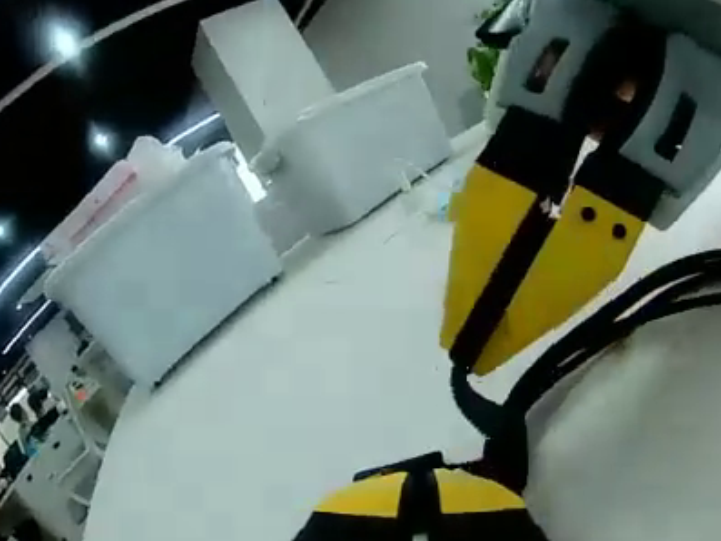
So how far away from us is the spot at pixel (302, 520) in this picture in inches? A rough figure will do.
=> roughly 6 inches
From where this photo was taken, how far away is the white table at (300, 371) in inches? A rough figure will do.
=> roughly 12 inches
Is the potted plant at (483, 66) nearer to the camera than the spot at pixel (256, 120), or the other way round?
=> the potted plant at (483, 66)
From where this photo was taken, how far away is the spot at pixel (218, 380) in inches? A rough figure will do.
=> roughly 16 inches
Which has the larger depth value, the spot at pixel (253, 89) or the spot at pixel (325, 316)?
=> the spot at pixel (253, 89)
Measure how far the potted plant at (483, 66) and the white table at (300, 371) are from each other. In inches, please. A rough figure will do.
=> roughly 34 inches
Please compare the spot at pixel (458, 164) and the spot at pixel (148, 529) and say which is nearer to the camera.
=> the spot at pixel (148, 529)
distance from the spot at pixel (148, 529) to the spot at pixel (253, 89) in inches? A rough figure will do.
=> roughly 117 inches
